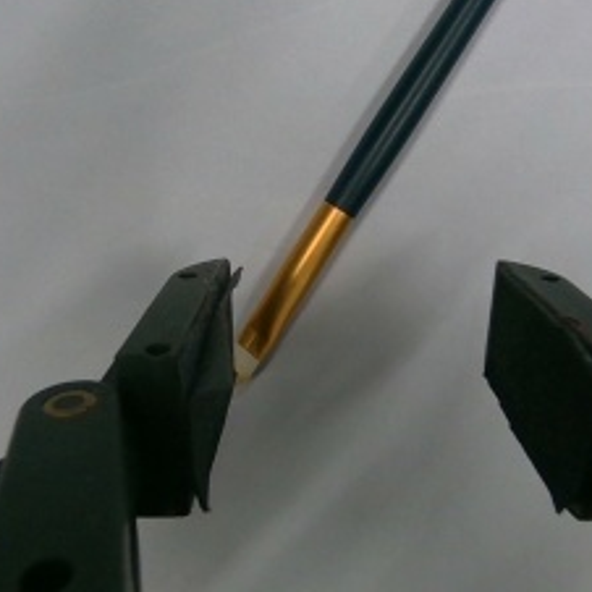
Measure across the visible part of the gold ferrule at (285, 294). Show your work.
Physical span ≈ 3.5 cm
Edge pixels: (250, 353), (337, 210)
Span in pixels = sqrt((337 - 250)^2 + (353 - 210)^2) = 167 px
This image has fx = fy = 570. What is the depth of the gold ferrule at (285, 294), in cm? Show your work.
Distance = focal length * physical span / span in pixels = 570 * 3.5 / 167 = 11.9 cm
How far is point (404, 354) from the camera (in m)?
0.127
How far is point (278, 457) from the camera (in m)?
0.130
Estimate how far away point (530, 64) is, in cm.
11.7
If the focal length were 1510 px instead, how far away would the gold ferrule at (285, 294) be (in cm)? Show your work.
Distance = focal length * physical span / span in pixels = 1510 * 3.5 / 167 = 31.6 cm
